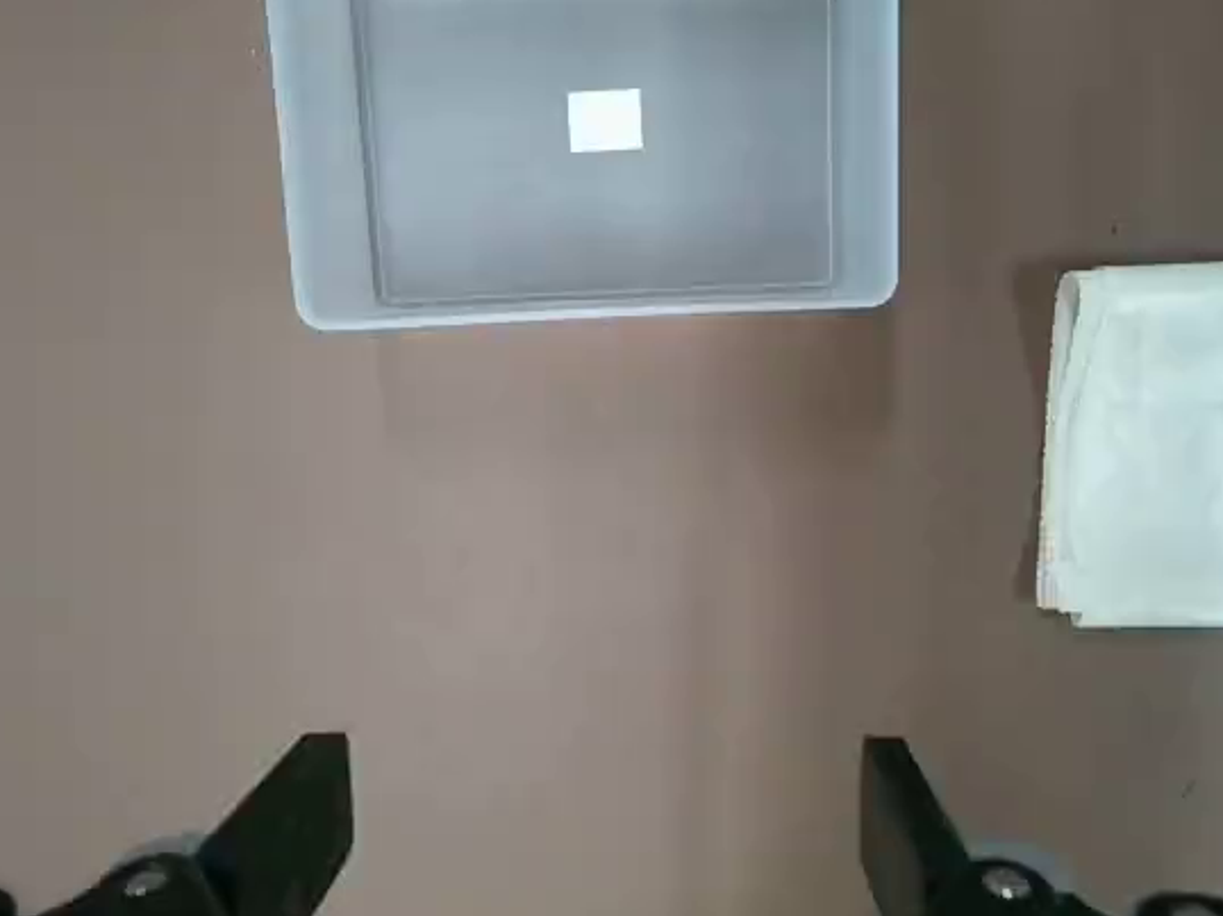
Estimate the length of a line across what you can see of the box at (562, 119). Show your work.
Real span ~ 32.9 cm
Opposite edges: (278, 119), (896, 119)
Span in pixels = 896 - 278 = 618 px
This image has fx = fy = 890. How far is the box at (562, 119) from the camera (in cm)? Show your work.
Depth = focal length * real span / span in pixels = 890 * 32.9 / 618 = 47.4 cm
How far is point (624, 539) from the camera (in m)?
0.59
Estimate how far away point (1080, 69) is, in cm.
54.4
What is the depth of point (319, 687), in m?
0.61
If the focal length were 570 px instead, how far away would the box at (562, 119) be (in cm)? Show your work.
Depth = focal length * real span / span in pixels = 570 * 32.9 / 618 = 30.3 cm
